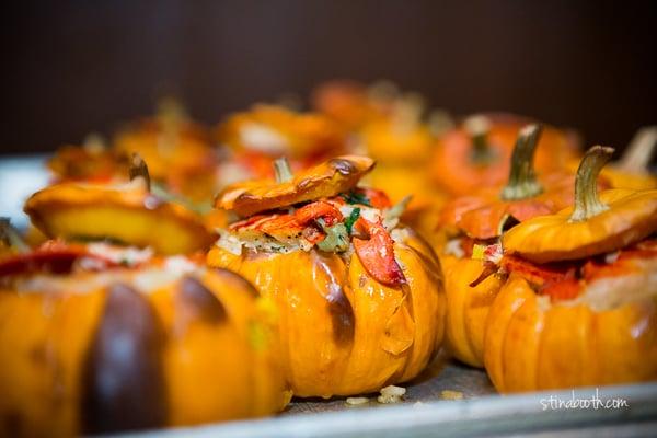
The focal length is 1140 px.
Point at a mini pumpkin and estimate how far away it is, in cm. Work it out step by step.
Pixel: (337, 279)
Opposite edges: (269, 183), (410, 378)
Size in pixels = √((410 - 269)² + (378 - 183)²) = 241 px
True size ≈ 8.9 cm
Depth = focal length · true size / size in pixels = 1140 · 8.9 / 241 = 42.1 cm
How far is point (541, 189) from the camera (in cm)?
47.5
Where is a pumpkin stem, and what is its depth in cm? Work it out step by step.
Pixel: (523, 165)
Opposite edges: (517, 199), (531, 125)
Size in pixels = √((531 - 517)² + (199 - 125)²) = 75 px
True size ≈ 3.1 cm
Depth = focal length · true size / size in pixels = 1140 · 3.1 / 75 = 47.1 cm
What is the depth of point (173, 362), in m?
0.359
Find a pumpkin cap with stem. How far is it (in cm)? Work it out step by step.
Pixel: (589, 184)
Opposite edges: (580, 221), (598, 146)
Size in pixels = √((598 - 580)² + (221 - 146)²) = 77 px
True size ≈ 2.7 cm
Depth = focal length · true size / size in pixels = 1140 · 2.7 / 77 = 40.0 cm
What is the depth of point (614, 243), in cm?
38.3
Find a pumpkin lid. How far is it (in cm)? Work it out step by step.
Pixel: (118, 215)
Opposite edges: (26, 202), (210, 234)
Size in pixels = √((210 - 26)² + (234 - 202)²) = 187 px
True size ≈ 6.4 cm
Depth = focal length · true size / size in pixels = 1140 · 6.4 / 187 = 39.0 cm
